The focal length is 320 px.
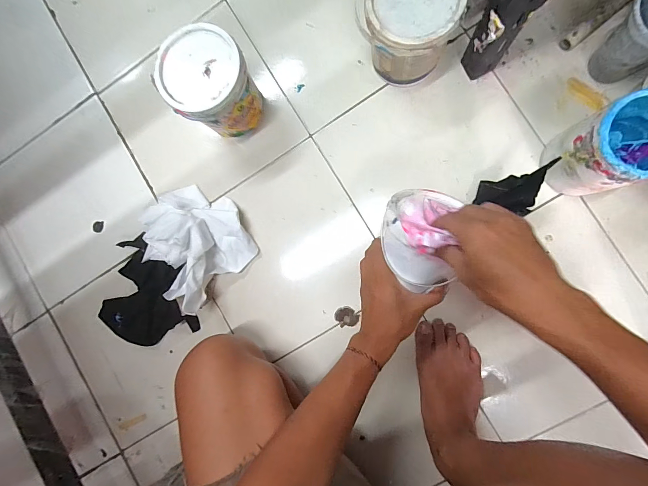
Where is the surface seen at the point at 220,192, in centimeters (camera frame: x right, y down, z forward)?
(-18.8, -9.1, 57.6)

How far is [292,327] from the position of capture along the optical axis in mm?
551

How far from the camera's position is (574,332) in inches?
9.57

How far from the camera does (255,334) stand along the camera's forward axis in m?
0.56

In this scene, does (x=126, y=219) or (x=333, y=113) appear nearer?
(x=333, y=113)

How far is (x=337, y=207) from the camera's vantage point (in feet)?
1.78

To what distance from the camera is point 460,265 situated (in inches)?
11.96

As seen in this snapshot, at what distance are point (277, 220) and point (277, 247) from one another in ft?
0.16

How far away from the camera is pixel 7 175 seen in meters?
0.62

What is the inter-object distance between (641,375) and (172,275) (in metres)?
0.56

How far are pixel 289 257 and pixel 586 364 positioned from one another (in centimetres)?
41.1

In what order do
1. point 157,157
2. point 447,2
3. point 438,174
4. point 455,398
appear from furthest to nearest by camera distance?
point 157,157
point 438,174
point 455,398
point 447,2

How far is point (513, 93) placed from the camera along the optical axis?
1.660 ft

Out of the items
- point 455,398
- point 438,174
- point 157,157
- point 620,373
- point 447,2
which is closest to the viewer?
point 620,373

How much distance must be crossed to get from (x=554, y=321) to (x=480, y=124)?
0.37 m

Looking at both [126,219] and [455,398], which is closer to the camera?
[455,398]

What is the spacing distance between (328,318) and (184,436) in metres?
0.26

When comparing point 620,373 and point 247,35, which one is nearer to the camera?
point 620,373

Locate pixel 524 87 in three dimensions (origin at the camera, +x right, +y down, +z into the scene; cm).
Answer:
(32.0, -24.8, 50.3)

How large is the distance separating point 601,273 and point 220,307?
0.62m

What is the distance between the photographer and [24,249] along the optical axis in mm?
609

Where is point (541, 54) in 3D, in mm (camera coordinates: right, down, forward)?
(343, -297, 498)

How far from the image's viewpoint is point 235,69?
434mm
